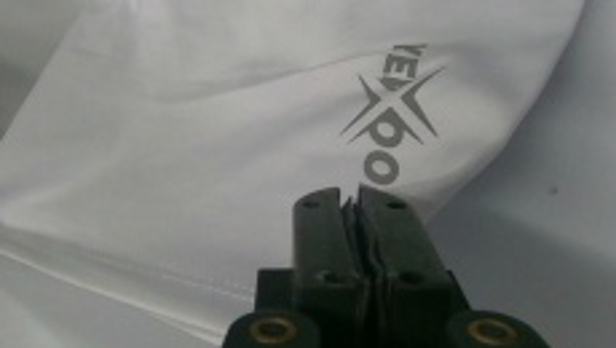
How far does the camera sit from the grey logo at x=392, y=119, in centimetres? ~14.8 centimeters.
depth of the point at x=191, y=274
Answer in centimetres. ~16.3 centimeters.
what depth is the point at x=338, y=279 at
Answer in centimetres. ~8.0 centimeters.
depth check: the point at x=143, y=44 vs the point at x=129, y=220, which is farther The point at x=143, y=44.
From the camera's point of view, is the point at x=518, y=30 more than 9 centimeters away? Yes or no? Yes.
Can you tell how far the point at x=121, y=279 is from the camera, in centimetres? ~17.0 centimeters.
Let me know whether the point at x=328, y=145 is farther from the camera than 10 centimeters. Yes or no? Yes.
